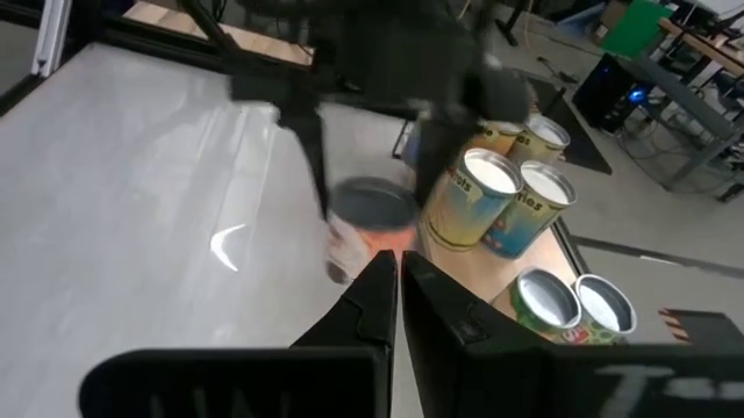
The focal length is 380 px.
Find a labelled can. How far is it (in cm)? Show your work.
Position in the image: (546, 196)
Opposite edges: (486, 245), (559, 172)
Apparent size = sqrt((559 - 486)^2 + (245 - 172)^2) = 103 px
Real size ≈ 11.5 cm
Distance = focal length * real size / apparent size = 380 * 11.5 / 103 = 42.4 cm
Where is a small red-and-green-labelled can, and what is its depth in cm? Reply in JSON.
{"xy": [538, 301], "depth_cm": 34.5}
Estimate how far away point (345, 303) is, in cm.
7.4
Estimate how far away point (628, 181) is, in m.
2.712
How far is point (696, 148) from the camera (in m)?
3.201
